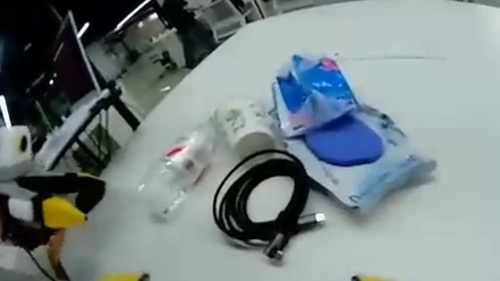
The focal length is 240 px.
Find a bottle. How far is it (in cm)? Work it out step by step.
Pixel: (180, 169)
Edge pixels: (163, 156), (195, 181)
Span in the image = sqrt((195 - 163)**2 + (181 - 156)**2) = 41 px
Physical span ~ 5.6 cm
Depth = focal length * physical span / span in the image = 240 * 5.6 / 41 = 32.8 cm
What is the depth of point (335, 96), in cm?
27.2
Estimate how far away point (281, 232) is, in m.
0.209
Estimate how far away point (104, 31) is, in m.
3.881
